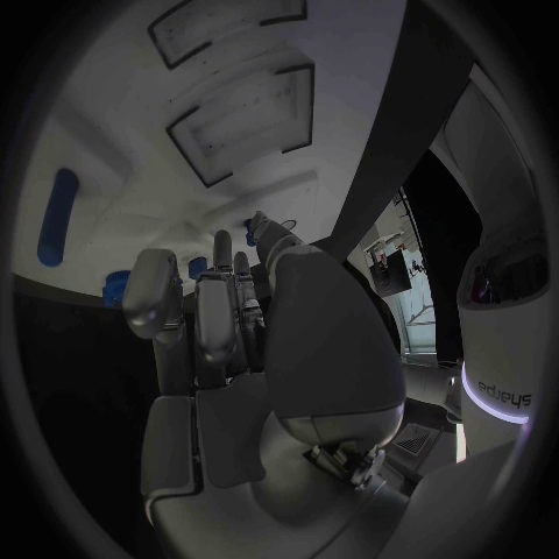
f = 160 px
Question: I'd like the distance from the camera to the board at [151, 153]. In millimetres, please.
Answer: Maybe 61 mm.

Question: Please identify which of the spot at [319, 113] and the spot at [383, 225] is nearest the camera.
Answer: It's the spot at [319, 113].

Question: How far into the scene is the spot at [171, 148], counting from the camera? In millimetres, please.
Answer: The camera is 66 mm from the spot at [171, 148].

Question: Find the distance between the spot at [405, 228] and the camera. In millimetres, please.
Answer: It's roughly 1814 mm from the lens.

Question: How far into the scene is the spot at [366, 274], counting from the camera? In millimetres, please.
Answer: Its depth is about 1524 mm.

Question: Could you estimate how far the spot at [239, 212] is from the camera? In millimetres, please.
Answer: Its depth is about 136 mm.

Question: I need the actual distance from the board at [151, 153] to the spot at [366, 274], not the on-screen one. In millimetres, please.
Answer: 1800 mm

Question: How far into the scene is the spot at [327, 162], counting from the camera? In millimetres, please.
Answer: It's 119 mm away.

